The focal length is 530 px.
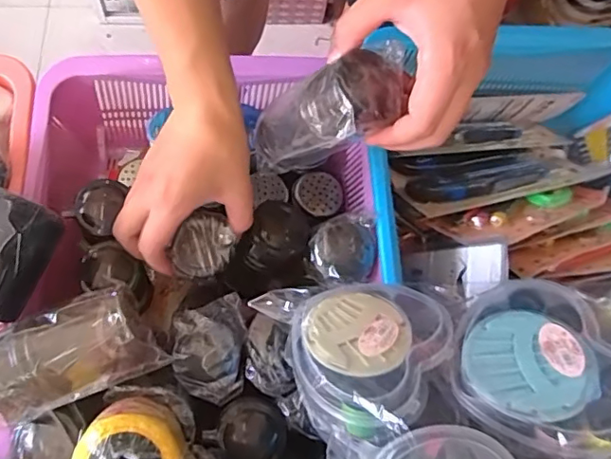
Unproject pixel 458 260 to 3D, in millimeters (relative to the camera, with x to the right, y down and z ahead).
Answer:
(135, 27, 514)

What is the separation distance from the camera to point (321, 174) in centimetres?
53.2

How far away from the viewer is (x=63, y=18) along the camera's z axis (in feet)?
3.548

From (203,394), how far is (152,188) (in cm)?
16.8

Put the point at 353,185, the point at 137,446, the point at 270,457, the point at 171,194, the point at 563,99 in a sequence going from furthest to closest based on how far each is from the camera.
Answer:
the point at 563,99 → the point at 353,185 → the point at 270,457 → the point at 171,194 → the point at 137,446

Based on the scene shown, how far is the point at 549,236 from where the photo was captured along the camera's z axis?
540 mm

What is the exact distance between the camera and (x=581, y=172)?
1.957 feet

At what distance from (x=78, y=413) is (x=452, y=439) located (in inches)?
10.18

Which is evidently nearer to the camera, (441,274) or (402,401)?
(402,401)

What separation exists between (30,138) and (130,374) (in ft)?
0.761

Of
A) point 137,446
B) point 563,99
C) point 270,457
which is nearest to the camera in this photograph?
point 137,446

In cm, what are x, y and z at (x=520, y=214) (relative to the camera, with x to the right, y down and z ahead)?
(20.1, -1.5, 55.2)

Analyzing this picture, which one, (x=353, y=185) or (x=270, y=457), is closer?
(x=270, y=457)

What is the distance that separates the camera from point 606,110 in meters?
0.610

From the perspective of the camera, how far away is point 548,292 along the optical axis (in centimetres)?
36.6

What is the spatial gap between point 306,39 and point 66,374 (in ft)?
3.277

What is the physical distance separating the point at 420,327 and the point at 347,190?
0.203 m

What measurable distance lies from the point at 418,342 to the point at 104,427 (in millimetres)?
198

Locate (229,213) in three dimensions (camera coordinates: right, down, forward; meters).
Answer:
(-0.063, -0.013, 0.428)

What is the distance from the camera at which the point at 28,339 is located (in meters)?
0.351

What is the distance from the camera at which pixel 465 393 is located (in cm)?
34.3

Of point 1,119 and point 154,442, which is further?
point 1,119

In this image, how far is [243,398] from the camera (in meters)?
0.425
